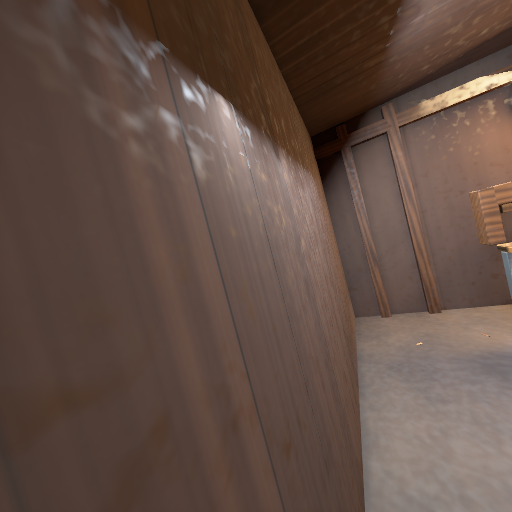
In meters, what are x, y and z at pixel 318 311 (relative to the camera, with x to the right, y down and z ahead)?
(0.261, 0.232, 0.887)

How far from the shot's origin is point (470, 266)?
2.104 m

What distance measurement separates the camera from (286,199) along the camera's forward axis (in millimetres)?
816

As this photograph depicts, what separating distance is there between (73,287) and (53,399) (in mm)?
74

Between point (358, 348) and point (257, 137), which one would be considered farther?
point (358, 348)

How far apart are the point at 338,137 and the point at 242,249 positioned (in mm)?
2516

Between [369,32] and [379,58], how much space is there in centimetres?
31.9

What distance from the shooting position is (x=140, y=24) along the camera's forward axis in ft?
0.962

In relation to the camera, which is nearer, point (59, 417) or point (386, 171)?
point (59, 417)

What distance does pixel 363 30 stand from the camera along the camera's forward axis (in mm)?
1296

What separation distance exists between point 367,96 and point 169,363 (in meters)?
2.663

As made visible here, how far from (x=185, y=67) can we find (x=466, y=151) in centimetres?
274.5

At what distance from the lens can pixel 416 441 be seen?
1.054 metres

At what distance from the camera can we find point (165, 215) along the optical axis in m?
0.258

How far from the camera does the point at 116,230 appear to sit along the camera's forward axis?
20.1cm

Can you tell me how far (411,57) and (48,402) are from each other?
2582mm

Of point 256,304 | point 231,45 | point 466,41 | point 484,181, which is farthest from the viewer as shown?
point 484,181

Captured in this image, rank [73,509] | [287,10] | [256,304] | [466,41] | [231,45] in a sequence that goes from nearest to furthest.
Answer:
[73,509] → [256,304] → [231,45] → [287,10] → [466,41]

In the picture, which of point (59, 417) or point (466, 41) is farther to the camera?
point (466, 41)

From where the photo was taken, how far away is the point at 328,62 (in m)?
1.473

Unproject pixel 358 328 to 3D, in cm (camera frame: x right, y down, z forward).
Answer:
(112.1, 79.3, 232.2)

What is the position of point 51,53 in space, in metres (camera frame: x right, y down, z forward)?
(-0.177, -0.175, 0.184)

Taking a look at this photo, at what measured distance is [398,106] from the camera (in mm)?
2160
